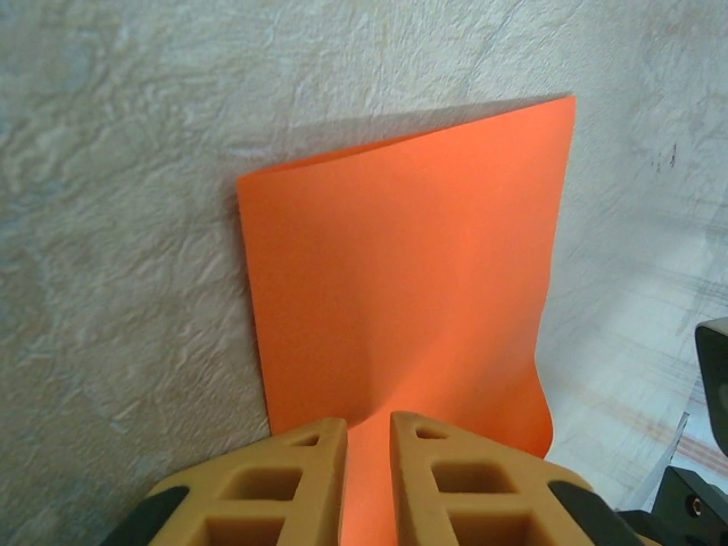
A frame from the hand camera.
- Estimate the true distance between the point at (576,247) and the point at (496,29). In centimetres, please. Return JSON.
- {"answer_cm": 8.6}
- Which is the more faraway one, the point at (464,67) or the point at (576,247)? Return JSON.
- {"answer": "point at (576,247)"}
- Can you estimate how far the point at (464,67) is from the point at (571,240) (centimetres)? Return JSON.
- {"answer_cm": 8.2}
